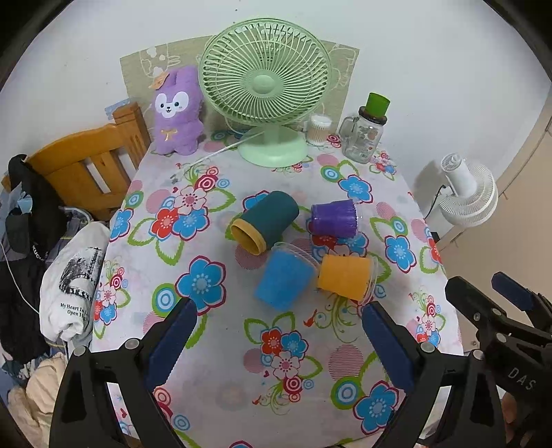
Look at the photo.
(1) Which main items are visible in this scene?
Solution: Fans, cups, a plush toy, a jar, a table, a chair and clothing.
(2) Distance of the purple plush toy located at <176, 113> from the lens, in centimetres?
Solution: 38.0 centimeters
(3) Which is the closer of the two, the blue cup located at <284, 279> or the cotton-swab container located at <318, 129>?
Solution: The blue cup
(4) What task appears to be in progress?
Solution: Apparently picking up or arranging cups on a table.
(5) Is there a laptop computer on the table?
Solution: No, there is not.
